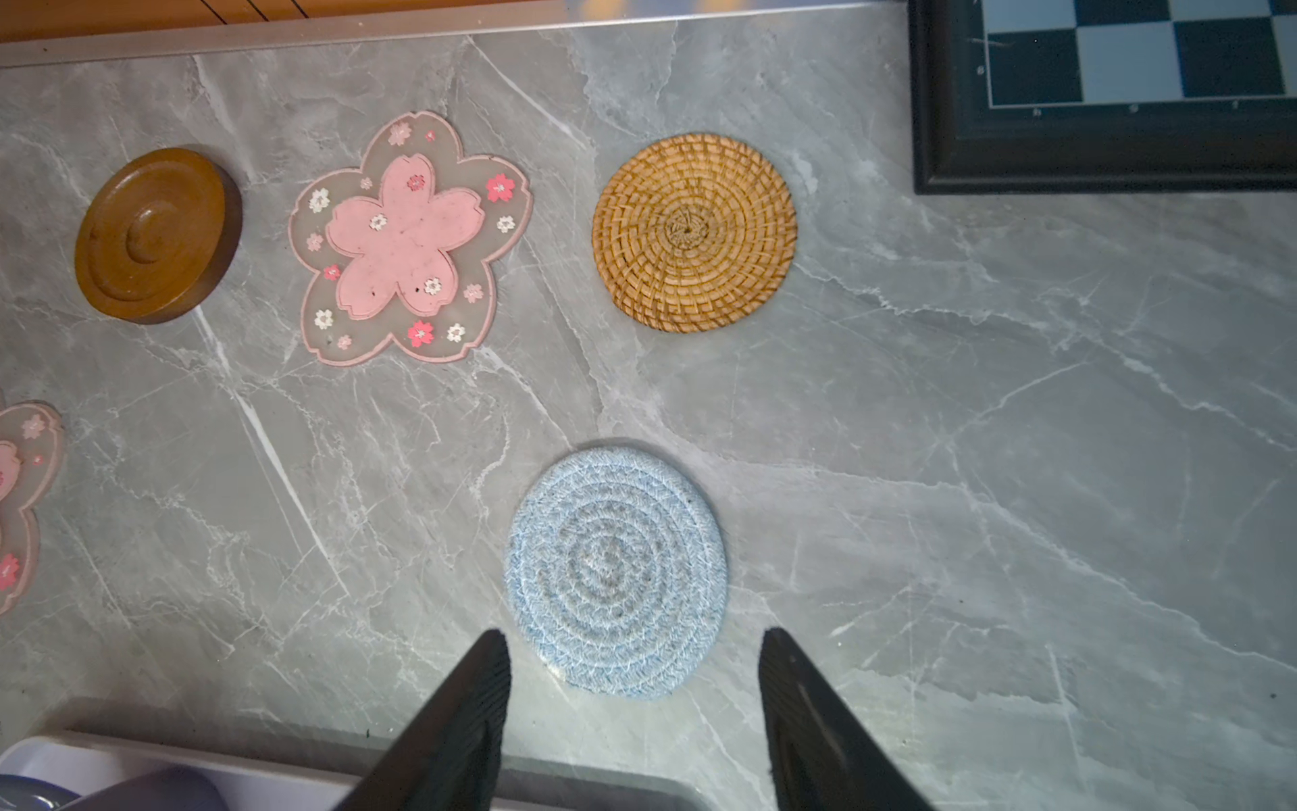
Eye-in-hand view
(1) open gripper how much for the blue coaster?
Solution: About 10.7 centimetres
